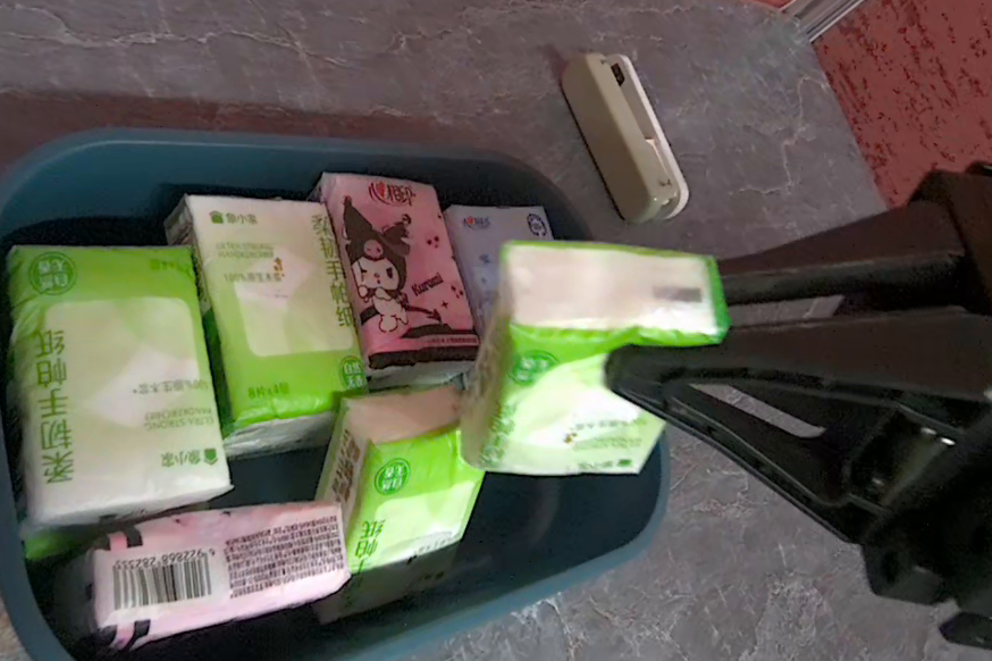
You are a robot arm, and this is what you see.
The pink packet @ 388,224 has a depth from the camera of 28.8 centimeters.
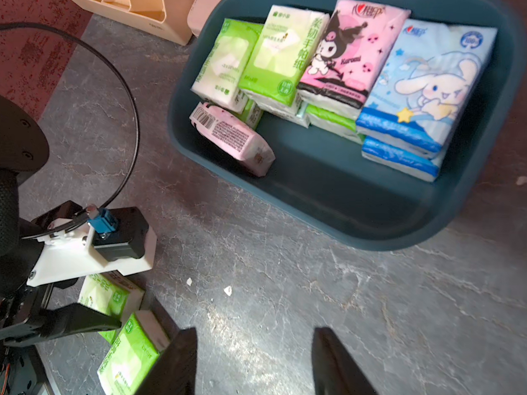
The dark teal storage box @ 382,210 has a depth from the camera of 22.1 centimeters.
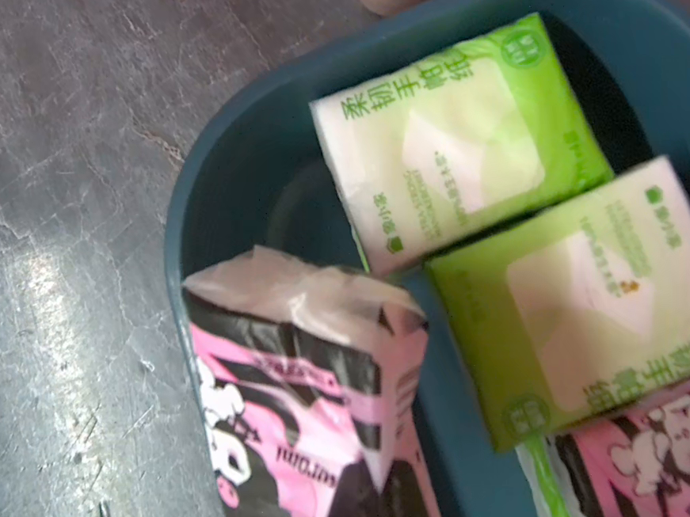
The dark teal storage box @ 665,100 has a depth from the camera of 16.5 centimeters.
